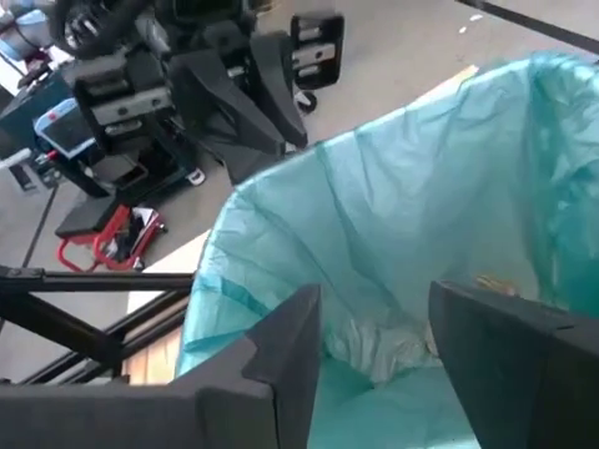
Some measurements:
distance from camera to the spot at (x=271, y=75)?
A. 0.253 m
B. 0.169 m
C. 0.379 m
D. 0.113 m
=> A. 0.253 m
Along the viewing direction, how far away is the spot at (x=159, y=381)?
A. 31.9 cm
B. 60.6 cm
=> B. 60.6 cm
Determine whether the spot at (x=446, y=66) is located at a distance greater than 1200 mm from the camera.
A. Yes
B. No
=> A. Yes
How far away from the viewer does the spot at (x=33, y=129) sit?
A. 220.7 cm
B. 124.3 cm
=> A. 220.7 cm
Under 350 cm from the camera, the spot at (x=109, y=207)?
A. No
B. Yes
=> B. Yes
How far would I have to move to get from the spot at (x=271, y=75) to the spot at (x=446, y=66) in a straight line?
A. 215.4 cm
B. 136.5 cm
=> A. 215.4 cm
